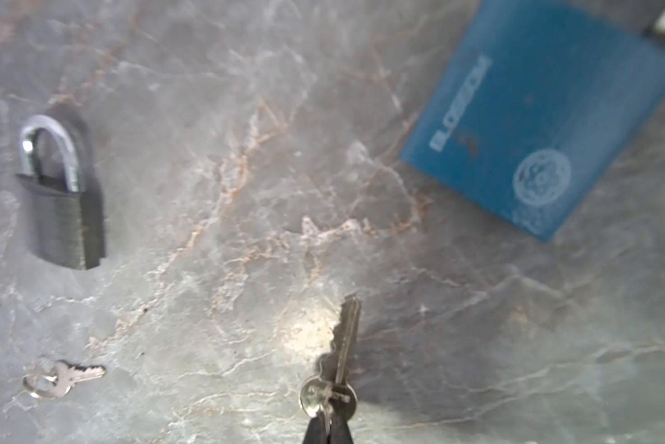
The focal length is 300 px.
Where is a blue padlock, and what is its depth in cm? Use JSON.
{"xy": [544, 117], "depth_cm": 5.9}
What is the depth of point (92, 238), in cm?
11.9
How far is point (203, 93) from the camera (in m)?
0.093
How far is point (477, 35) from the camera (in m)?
0.061
